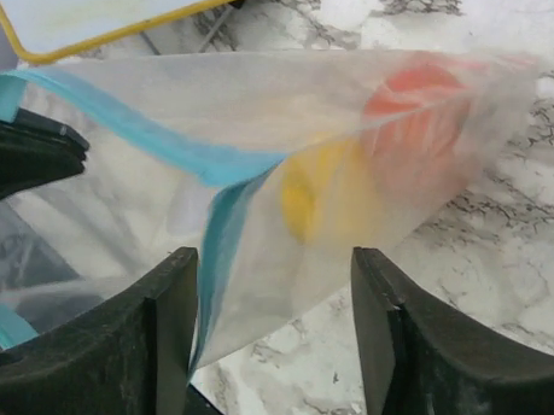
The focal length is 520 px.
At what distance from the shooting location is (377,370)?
0.10m

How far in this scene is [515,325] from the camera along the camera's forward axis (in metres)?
0.33

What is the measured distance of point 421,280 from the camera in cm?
36.6

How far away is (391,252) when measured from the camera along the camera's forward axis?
0.38 metres

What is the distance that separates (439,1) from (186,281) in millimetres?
330

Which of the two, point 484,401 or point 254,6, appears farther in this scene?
point 254,6

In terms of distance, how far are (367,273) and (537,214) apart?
0.831ft

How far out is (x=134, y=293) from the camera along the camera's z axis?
107 millimetres

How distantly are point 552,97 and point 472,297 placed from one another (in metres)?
0.14

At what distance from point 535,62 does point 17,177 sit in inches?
12.29

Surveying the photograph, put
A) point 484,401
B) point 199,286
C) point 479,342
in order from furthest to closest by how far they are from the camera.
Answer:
point 199,286 → point 479,342 → point 484,401

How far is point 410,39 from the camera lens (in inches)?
15.10

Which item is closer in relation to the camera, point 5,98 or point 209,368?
point 5,98

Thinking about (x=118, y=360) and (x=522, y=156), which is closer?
(x=118, y=360)

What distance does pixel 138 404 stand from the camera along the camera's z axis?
3.52 inches

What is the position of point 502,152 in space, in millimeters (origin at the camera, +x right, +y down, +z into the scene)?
(151, -37, 341)

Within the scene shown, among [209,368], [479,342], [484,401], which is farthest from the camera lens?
[209,368]

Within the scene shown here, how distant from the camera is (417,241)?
37.0 cm

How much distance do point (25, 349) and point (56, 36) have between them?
0.36m

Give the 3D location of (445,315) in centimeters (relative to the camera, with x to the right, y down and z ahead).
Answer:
(3.0, 1.9, 9.3)

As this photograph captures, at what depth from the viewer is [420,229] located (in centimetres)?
36.9

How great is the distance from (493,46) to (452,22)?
36mm

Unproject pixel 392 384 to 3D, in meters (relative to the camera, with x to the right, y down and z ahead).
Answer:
(0.020, 0.030, 0.089)
